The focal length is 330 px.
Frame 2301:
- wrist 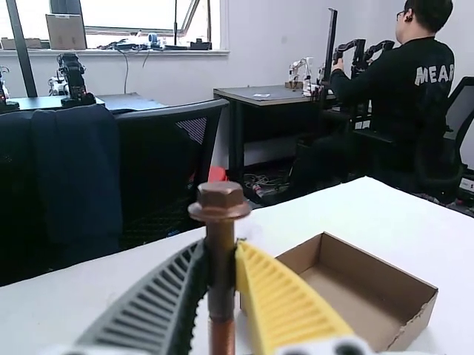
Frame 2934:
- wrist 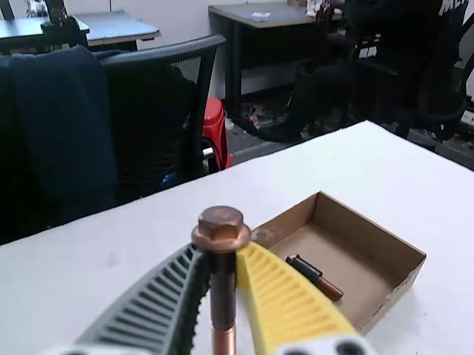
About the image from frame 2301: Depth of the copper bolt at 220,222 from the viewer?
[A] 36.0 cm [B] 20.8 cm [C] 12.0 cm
[C]
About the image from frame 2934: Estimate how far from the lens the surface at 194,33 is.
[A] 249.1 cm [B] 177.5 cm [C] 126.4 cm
[A]
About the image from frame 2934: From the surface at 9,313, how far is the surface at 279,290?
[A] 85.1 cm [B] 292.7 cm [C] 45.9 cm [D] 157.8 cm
[C]
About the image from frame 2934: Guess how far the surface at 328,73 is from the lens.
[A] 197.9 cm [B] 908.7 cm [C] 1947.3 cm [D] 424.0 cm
[A]
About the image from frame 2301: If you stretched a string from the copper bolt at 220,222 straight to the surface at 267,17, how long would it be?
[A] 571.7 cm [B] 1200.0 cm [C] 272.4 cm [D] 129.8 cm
[C]
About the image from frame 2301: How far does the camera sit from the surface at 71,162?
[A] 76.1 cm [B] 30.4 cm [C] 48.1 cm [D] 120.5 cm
[C]
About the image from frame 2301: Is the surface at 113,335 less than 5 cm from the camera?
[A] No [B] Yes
[A]
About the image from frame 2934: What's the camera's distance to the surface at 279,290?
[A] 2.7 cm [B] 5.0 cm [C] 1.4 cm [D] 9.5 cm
[D]
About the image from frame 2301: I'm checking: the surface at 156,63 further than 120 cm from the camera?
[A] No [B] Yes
[B]
